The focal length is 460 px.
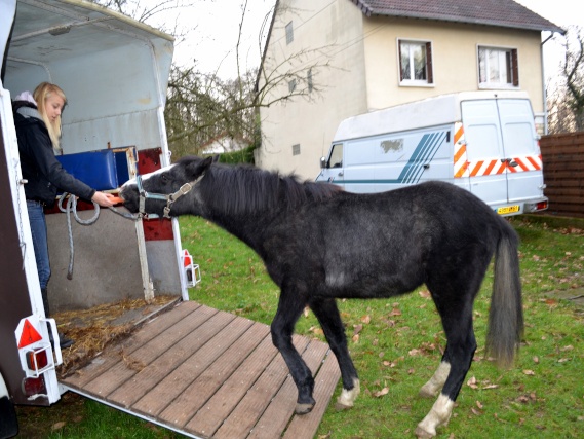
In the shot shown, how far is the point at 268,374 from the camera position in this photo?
4015mm

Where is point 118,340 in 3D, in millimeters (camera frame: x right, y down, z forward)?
(-1529, 1067, 4005)

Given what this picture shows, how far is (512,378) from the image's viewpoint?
4030 millimetres

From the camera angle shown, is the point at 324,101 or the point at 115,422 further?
the point at 324,101

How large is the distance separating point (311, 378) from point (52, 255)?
333 cm

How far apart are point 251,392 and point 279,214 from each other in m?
1.45

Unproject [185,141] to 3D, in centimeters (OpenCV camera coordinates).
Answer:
(-268, -196, 1147)

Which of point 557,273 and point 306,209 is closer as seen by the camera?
point 306,209

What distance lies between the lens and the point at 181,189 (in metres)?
3.57

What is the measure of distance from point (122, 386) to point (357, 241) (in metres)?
2.06

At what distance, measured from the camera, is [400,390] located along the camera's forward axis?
3967 mm

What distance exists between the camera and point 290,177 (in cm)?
366

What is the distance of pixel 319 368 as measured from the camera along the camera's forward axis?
4294 millimetres

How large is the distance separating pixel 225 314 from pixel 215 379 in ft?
4.26

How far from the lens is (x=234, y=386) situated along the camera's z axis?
12.1 ft

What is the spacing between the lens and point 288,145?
20.1 meters

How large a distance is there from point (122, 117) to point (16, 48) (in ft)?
3.84

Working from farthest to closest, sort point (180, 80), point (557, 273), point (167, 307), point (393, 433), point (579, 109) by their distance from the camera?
1. point (579, 109)
2. point (180, 80)
3. point (557, 273)
4. point (167, 307)
5. point (393, 433)

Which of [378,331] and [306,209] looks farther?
[378,331]

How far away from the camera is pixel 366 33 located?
14800 millimetres

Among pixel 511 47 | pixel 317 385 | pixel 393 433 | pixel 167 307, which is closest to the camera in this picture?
pixel 393 433

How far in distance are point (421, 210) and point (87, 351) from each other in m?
2.81

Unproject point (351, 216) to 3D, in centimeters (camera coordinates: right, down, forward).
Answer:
(45, -2, 346)
